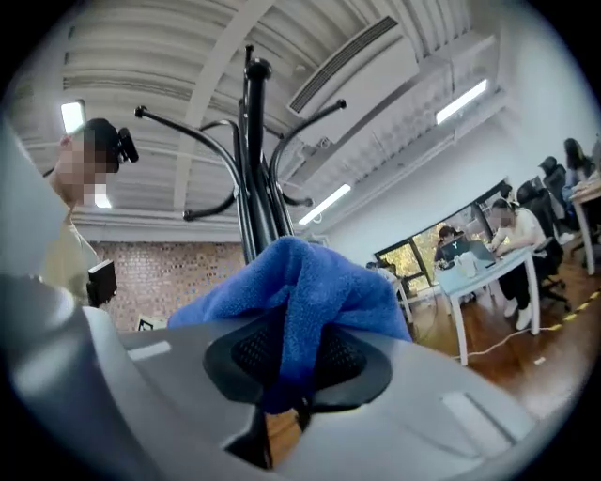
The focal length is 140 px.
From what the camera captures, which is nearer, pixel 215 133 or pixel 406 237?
pixel 215 133

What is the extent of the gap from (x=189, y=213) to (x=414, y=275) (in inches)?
148.19

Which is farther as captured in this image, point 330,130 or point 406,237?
point 406,237

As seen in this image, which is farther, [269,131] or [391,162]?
[391,162]

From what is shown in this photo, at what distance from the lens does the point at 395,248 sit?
2.920 meters

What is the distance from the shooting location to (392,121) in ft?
5.457

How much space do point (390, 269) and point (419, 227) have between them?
47.79 inches

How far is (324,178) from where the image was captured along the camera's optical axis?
2591mm

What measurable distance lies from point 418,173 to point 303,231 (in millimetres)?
2993

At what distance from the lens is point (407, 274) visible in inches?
109.08

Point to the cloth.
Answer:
[303, 287]

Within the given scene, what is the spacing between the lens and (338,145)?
1.663m

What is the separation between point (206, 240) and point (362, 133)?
287.4 centimetres

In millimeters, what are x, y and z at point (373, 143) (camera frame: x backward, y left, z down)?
(-2051, -1227, -1610)

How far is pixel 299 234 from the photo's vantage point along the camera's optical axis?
372.2 cm

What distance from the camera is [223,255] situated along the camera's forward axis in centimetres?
232.8

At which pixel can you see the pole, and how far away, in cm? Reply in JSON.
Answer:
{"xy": [255, 169], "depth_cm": 14.8}

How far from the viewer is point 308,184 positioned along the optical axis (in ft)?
7.150

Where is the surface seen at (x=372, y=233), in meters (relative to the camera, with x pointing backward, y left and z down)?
(-3.217, -1.686, -0.063)
